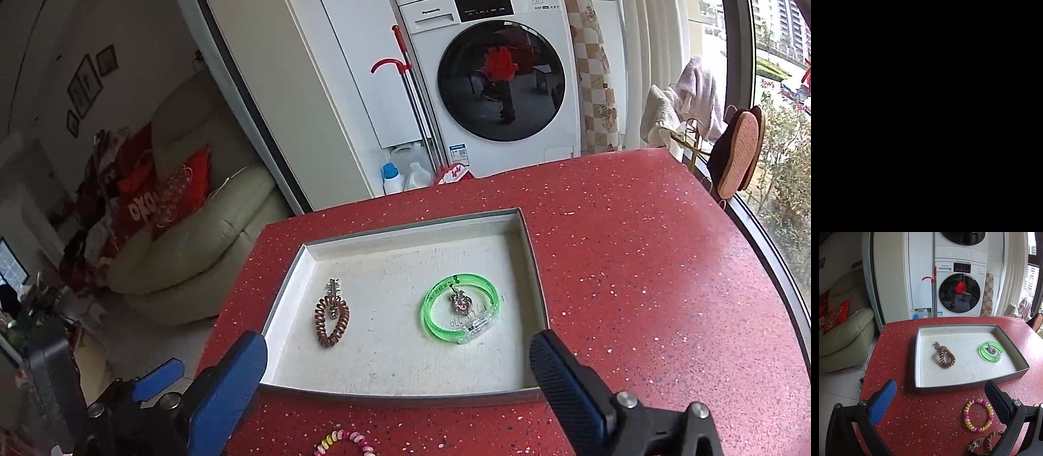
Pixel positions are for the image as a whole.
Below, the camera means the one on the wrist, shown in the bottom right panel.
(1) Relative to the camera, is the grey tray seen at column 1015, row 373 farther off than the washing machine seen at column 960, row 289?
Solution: no
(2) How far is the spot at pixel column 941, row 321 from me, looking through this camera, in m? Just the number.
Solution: 0.448
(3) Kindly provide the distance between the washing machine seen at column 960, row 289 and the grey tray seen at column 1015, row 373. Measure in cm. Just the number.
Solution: 113.1
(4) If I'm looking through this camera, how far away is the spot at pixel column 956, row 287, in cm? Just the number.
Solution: 105.4
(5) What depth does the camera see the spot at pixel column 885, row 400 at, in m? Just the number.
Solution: 0.082
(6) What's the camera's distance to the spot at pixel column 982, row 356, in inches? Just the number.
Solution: 10.8
